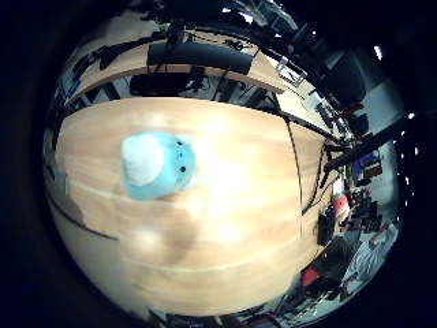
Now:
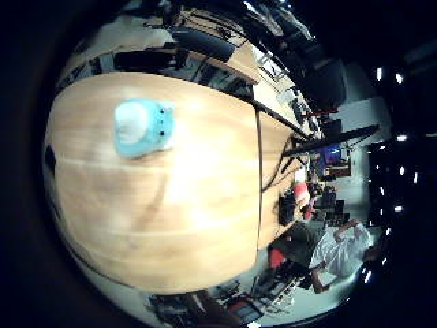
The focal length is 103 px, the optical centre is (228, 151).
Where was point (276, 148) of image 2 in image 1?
[312, 161]
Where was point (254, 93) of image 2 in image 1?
[280, 103]
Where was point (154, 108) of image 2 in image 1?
[171, 141]
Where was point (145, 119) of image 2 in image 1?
[160, 155]
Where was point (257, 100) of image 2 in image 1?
[284, 111]
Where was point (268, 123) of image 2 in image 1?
[300, 135]
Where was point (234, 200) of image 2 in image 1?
[274, 232]
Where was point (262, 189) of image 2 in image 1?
[303, 211]
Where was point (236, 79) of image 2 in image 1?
[258, 91]
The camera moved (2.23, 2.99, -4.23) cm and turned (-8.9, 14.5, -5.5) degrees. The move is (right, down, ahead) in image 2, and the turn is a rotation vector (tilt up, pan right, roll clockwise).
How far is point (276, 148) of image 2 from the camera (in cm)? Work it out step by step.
In image 1: (312, 161)
Lens distortion: too large to triangulate
Depth by eye ≈ 55.2 cm
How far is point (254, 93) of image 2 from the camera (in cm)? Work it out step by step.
In image 1: (280, 103)
Lens distortion: too large to triangulate
Depth by eye ≈ 50.4 cm
